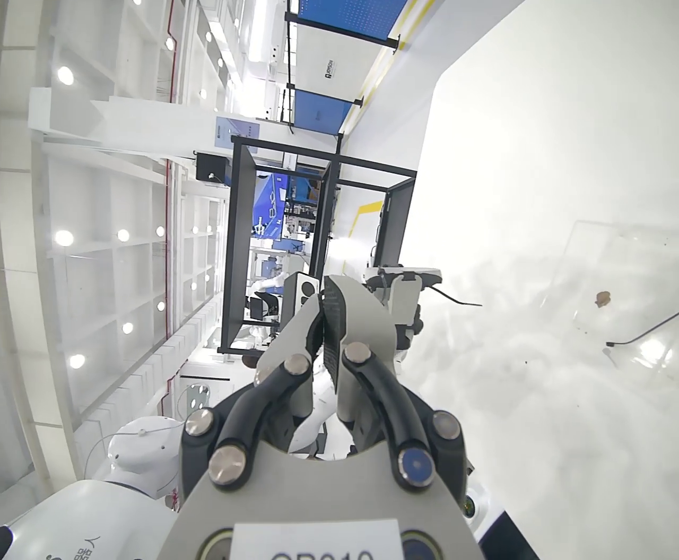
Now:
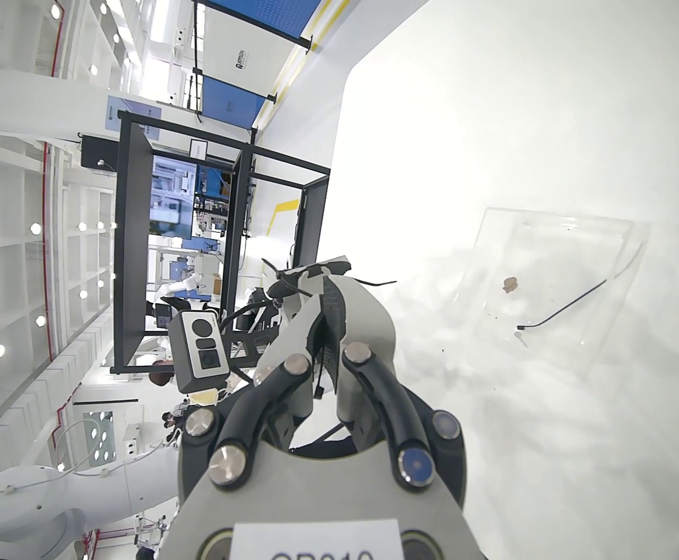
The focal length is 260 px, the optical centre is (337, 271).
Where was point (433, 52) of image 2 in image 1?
[523, 57]
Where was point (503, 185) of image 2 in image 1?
[599, 195]
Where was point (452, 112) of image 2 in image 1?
[544, 119]
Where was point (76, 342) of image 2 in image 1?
[186, 325]
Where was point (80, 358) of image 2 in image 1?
[189, 339]
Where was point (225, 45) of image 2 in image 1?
[315, 57]
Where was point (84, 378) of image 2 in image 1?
[190, 356]
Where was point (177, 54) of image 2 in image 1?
[272, 71]
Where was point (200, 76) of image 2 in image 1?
[293, 90]
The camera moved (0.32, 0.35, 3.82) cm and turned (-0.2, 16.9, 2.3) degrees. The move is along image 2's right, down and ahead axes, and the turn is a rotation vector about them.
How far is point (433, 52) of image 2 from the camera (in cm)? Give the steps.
Match in image 1: (523, 57)
Lens distortion: too large to triangulate
Depth by eye ≈ 32.6 cm
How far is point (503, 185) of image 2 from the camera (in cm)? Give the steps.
Match in image 1: (599, 195)
Lens distortion: too large to triangulate
Depth by eye ≈ 23.7 cm
